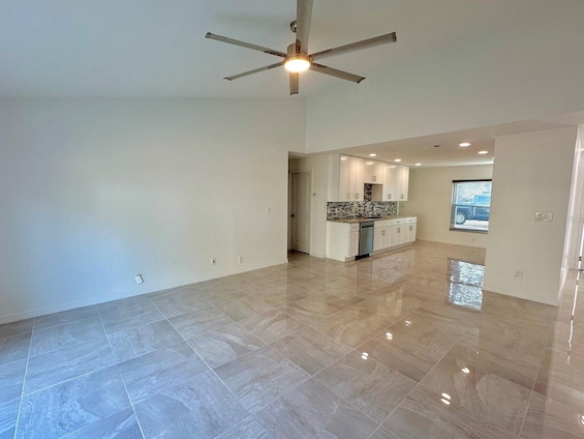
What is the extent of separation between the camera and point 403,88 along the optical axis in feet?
13.2

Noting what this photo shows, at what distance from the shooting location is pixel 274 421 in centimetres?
172

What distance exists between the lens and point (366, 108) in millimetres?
4544

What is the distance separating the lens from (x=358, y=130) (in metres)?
4.72

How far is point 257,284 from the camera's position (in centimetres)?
434

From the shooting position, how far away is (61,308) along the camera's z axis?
3.23m

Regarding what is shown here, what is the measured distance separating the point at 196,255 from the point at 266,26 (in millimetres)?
3374

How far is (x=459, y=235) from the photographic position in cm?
813

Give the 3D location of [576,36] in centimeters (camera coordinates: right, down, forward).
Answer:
(288, -186, 279)

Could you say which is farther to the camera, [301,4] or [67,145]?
[67,145]

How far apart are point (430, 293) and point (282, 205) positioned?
3.07 meters

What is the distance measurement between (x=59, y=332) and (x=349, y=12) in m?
4.52

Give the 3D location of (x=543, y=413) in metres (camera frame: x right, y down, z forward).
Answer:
(1.73, 1.34, 1.88)

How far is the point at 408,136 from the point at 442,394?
11.1ft

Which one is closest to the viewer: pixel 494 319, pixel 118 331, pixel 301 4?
pixel 301 4

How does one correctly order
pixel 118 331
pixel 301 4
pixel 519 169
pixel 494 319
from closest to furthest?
pixel 301 4 → pixel 118 331 → pixel 494 319 → pixel 519 169

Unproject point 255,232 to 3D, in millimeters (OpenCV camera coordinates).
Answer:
(-740, 262, 5110)

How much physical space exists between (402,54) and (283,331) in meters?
3.98

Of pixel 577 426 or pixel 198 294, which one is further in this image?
pixel 198 294

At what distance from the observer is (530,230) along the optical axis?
12.6 feet

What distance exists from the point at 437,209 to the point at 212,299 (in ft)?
25.4

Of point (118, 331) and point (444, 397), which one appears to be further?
point (118, 331)

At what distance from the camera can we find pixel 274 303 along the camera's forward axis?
11.7 ft
